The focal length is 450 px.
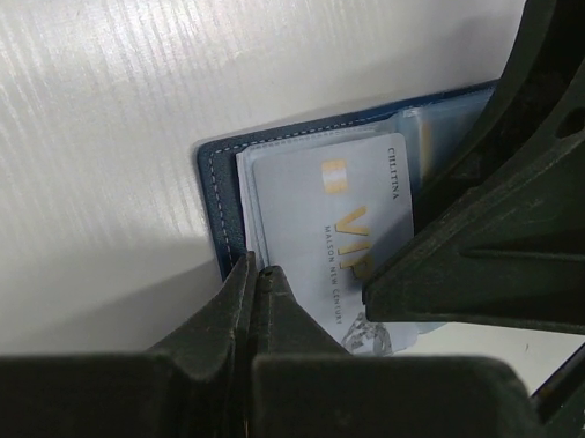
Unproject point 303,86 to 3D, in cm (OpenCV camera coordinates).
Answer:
(0.4, -4.6, 15.6)

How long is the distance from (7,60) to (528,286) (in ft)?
0.528

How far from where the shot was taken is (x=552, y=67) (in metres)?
0.152

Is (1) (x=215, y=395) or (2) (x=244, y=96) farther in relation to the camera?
(2) (x=244, y=96)

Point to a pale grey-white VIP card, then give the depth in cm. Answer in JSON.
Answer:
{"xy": [342, 227], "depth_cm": 15.6}

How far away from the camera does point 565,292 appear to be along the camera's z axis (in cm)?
14.4

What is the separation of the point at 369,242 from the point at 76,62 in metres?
0.106

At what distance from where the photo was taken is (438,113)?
0.171m

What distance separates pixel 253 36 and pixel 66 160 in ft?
0.224

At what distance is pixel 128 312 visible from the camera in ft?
0.443

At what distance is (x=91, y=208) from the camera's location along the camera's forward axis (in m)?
0.125

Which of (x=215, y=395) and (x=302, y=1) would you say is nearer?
(x=215, y=395)

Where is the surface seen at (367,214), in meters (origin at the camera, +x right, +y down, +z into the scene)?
(0.026, -0.002, 0.158)

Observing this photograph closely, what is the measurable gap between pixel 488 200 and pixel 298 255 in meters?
0.061

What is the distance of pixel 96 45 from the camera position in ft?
0.392

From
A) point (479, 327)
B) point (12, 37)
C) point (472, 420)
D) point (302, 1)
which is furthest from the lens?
point (479, 327)

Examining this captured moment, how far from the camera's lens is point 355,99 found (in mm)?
169

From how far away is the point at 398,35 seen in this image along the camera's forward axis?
0.574 ft
